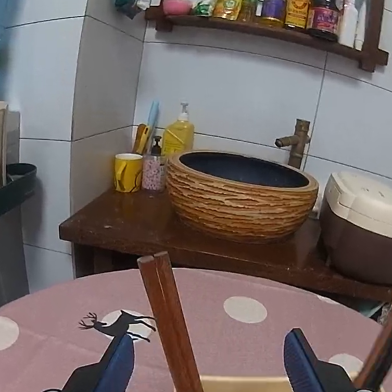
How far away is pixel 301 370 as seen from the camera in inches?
3.30

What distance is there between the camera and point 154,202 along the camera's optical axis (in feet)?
2.938

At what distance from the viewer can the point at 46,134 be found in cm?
70.9

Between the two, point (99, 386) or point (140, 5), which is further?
point (140, 5)

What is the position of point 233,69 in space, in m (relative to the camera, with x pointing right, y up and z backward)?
(0.114, 0.416, -0.981)

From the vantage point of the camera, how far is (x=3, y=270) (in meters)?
0.723

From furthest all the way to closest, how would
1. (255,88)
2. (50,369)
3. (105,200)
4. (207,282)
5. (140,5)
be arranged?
(255,88) > (105,200) > (140,5) > (207,282) > (50,369)

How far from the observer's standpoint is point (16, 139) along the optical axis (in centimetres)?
71.2

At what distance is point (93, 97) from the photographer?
76.5cm

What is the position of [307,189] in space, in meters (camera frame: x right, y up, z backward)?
(0.247, 0.021, -0.690)

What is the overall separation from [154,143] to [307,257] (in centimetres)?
55.0

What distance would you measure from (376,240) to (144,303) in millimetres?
454

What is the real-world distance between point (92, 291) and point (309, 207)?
50.6cm

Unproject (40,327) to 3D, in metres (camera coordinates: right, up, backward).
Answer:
(-0.218, -0.171, -0.375)

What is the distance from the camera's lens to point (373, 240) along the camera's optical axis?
22.05 inches

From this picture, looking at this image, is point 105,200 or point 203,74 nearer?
point 105,200

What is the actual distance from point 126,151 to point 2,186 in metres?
0.527

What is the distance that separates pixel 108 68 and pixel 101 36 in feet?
0.342

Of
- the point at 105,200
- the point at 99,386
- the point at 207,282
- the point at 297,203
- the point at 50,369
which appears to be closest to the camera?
the point at 99,386

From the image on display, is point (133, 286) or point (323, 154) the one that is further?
point (323, 154)

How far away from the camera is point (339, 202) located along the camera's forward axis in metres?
0.615

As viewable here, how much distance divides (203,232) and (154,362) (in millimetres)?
406

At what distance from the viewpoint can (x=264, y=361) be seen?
376mm
